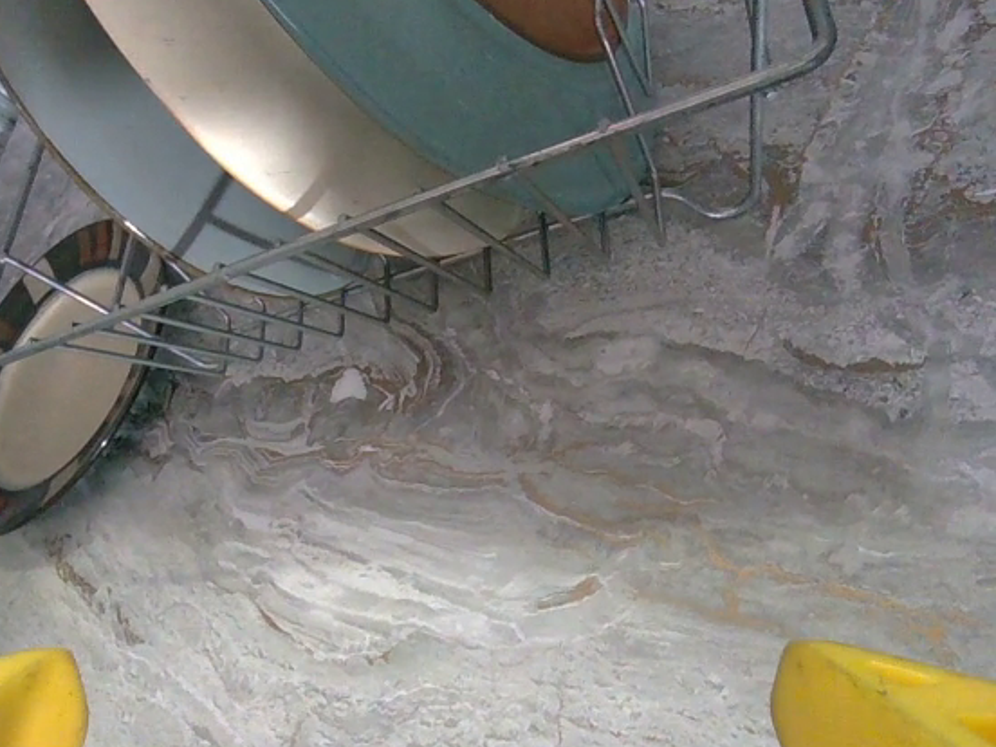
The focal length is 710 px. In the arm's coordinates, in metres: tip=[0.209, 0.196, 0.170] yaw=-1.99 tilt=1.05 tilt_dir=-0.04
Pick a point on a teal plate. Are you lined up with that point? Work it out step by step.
Teal plate: at (417, 53)
Going straight down, the gripper lands at: (714, 737)
Error right in the image ~ -0.012 m
Error up in the image ~ 0.165 m
Image right, in the arm's axes = (cos(yaw), sin(yaw)) = (cos(-1.99), sin(-1.99)) = (-0.407, -0.913)
Image up, in the arm's axes = (-sin(yaw), cos(yaw)) = (0.913, -0.407)
Move = error right * image right + error up * image up = -0.012 * (-0.407, -0.913) + 0.165 * (0.913, -0.407) = (0.156, -0.056) m
Target = tip + move = (0.209, 0.196) + (0.156, -0.056) = (0.365, 0.140) m
Distance to move = sqrt(0.156**2 + (-0.056)**2) = 0.166 m
Lined up (within 0.02 m)? 0.166 >= 0.02, so no
